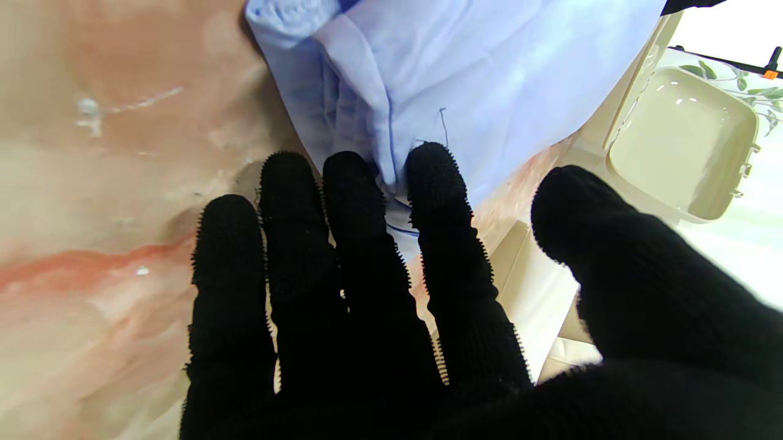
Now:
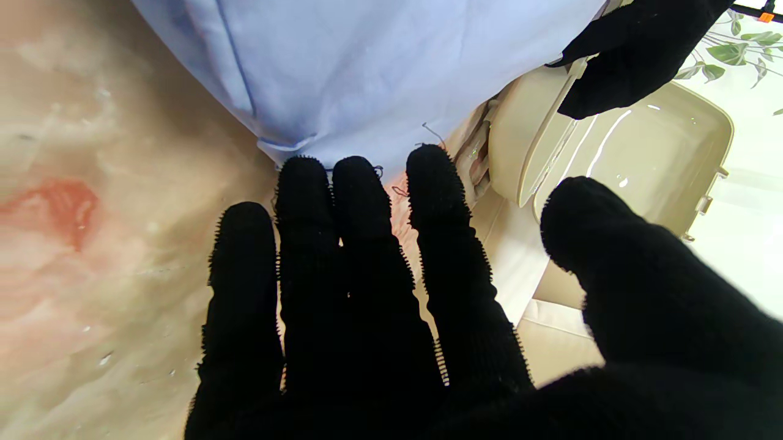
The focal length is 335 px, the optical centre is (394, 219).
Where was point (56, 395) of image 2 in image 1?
[161, 407]
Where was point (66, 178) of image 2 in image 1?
hidden
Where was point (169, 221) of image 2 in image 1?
hidden
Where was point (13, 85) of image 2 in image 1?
[198, 162]
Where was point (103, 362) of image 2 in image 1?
hidden
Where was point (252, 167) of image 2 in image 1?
hidden
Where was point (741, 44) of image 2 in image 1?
[749, 98]
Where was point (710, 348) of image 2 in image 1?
on the gripper
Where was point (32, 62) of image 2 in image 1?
[212, 147]
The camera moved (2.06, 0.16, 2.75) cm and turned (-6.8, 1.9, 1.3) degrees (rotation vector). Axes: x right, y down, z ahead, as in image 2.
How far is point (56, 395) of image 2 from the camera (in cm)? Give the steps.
In image 1: (161, 407)
Lens distortion: too large to triangulate
Depth by eye ≈ 12.0 cm
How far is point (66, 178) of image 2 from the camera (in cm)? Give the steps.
In image 1: hidden, so can't triangulate
Depth by eye ≈ 9.2 cm
